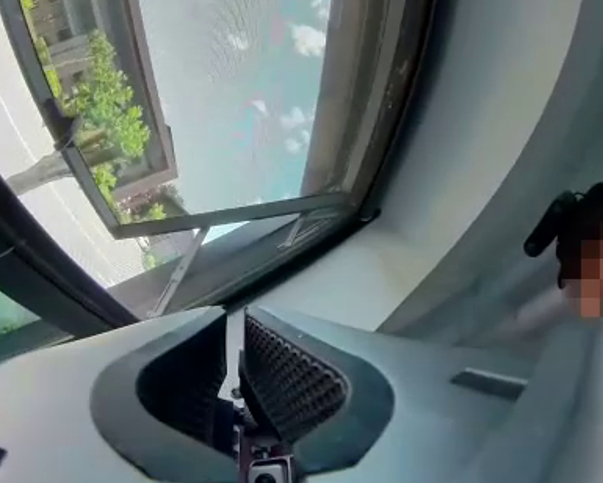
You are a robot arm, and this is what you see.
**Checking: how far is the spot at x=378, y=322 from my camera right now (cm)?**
63.5 centimetres.

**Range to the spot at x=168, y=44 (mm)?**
270 millimetres.

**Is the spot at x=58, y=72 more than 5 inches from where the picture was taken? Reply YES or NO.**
YES.

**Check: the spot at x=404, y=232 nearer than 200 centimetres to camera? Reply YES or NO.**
YES.

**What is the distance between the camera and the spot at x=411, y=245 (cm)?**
79.6 centimetres.

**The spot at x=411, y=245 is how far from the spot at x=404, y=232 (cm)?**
4.5 centimetres.

